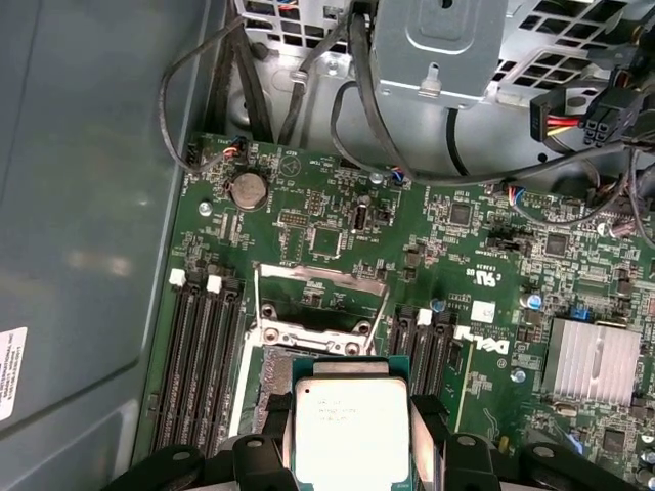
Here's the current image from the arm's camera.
the finned heatsink at (x=599, y=358) z-depth (centimeters): 22.3
the drive cage at (x=440, y=42) range from camera (centimeters): 15.4
viewer distance to point (x=298, y=45) (centimeters): 24.1
